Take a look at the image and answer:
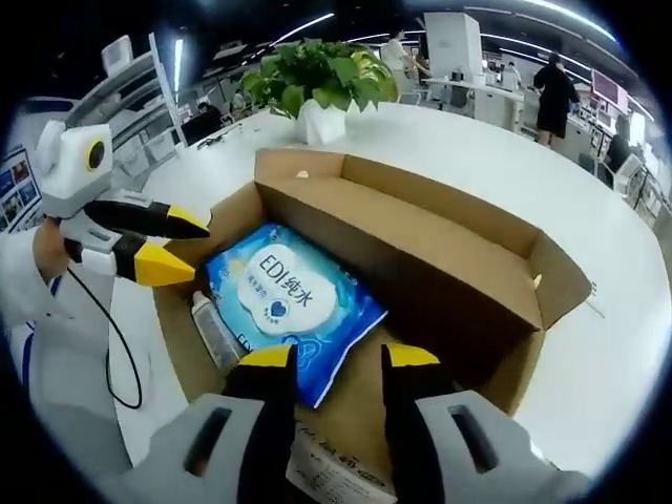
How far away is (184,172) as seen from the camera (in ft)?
2.256

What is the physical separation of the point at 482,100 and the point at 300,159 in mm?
2882

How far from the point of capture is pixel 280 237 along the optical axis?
23.4 cm

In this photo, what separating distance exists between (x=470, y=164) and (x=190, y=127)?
2643mm

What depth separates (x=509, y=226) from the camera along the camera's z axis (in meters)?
0.188

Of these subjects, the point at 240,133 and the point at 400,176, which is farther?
the point at 240,133

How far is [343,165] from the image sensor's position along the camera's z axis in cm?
33.0

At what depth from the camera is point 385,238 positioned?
139mm

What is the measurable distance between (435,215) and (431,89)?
354.2 centimetres

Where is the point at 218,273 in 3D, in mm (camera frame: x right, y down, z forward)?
(-127, 27, 212)

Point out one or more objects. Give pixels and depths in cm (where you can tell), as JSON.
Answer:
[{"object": "small silvery bottle", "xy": [213, 328], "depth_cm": 17.4}, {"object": "potted green plant", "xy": [315, 74], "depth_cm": 36.6}, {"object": "white table", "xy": [588, 200]}, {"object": "soft blue-and-white wipes pack", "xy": [289, 299], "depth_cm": 18.3}, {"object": "open cardboard shoe box", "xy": [440, 263], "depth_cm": 12.1}]

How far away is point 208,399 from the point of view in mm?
51

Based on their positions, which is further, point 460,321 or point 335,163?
point 335,163

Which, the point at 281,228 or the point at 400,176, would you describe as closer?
the point at 281,228

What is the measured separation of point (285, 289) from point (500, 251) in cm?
21.4

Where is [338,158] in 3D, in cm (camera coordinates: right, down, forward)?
(0.1, -13.9, 31.9)

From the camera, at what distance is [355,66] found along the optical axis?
0.348 m

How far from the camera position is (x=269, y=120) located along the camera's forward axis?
3.277 feet
